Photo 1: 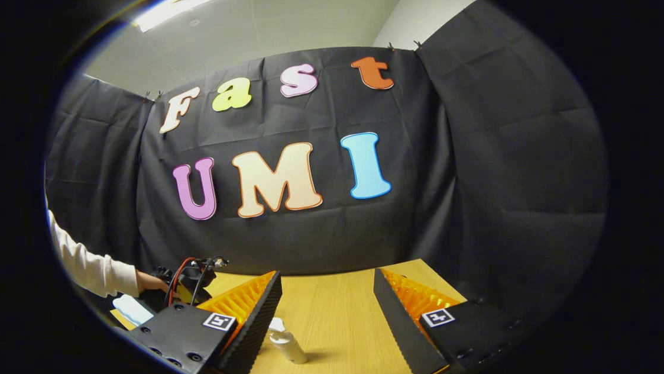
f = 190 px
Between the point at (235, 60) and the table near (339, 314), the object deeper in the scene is the point at (235, 60).
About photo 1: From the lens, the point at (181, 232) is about 76.3 centimeters away.
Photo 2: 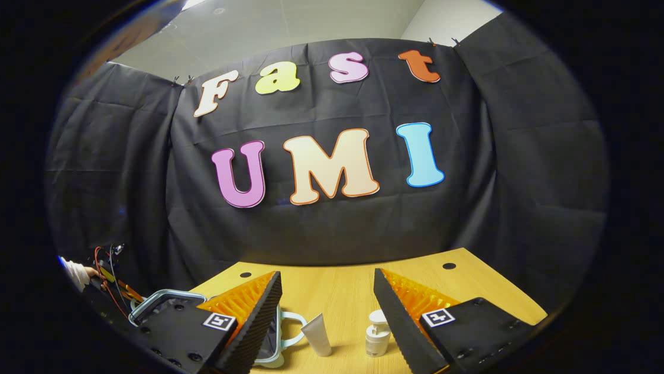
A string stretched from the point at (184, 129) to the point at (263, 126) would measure 60.4 centimeters.
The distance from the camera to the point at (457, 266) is 58.4 centimeters.
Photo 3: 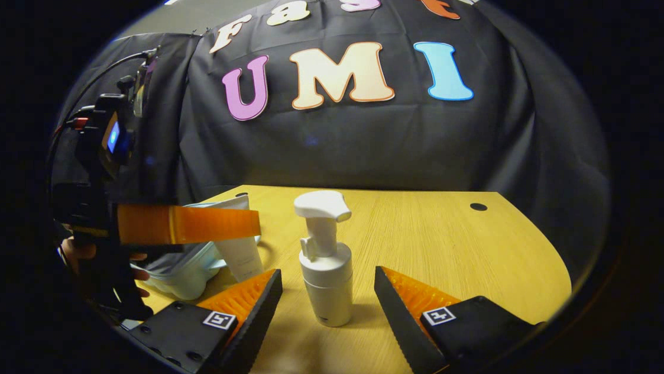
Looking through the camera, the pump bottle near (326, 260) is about 13.7 centimeters away.
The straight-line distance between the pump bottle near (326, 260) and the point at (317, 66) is 76.2 centimeters.
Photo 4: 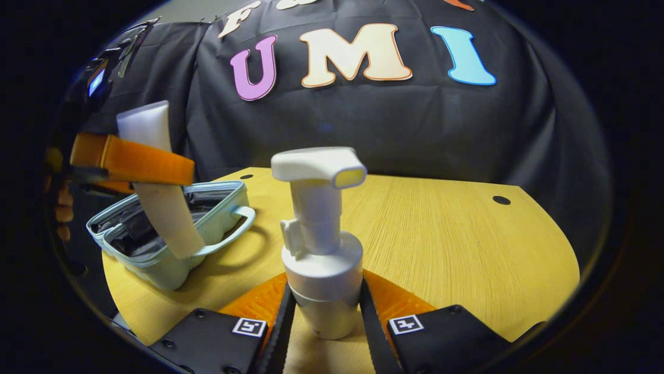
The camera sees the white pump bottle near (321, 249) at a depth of 9.0 centimeters.
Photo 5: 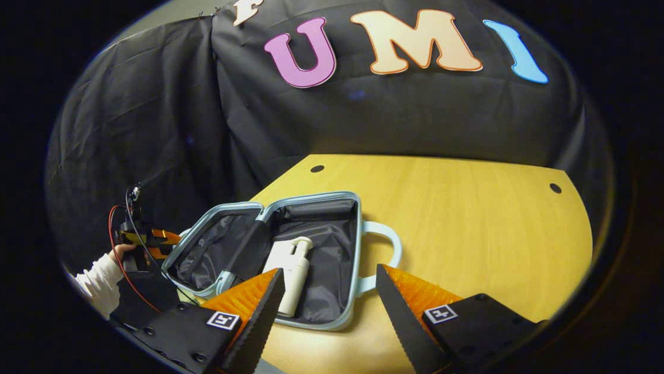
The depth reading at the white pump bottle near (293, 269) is 30.2 centimeters.
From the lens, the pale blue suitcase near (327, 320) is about 22.3 centimeters away.
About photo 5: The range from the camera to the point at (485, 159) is 52.0 centimeters.
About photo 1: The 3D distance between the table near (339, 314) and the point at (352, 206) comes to 48.3 centimeters.
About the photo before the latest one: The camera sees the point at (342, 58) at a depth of 51.8 centimeters.
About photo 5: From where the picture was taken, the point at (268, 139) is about 94.3 centimeters away.
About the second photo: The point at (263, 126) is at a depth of 83.3 centimeters.
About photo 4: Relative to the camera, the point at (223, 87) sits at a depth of 72.1 centimeters.
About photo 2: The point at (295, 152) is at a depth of 80.5 centimeters.
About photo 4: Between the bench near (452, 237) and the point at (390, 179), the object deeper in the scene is the point at (390, 179).
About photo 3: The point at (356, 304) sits 21.2 centimeters from the camera.
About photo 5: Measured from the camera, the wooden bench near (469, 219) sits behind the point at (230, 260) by 5.8 centimeters.
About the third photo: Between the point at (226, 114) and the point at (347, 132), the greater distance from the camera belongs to the point at (226, 114).
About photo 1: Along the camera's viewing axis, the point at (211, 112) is 84.6 centimeters out.
